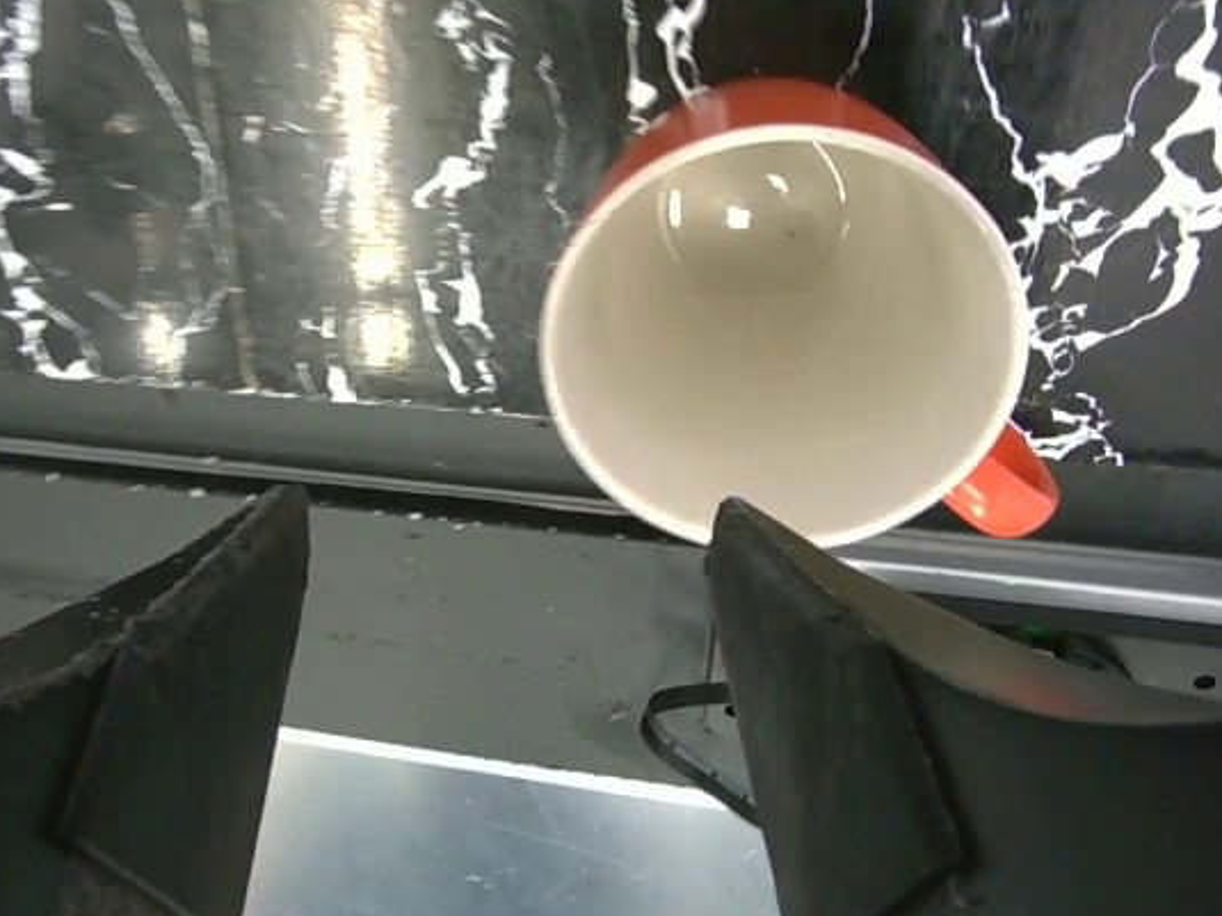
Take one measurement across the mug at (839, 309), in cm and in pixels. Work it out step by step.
True span ≈ 7.9 cm
Endpoints: (543, 327), (1024, 299)
Span in pixels = √((1024 - 543)² + (327 - 299)²) = 482 px
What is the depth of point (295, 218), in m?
0.276
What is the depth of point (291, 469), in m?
0.328
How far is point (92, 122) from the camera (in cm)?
27.4
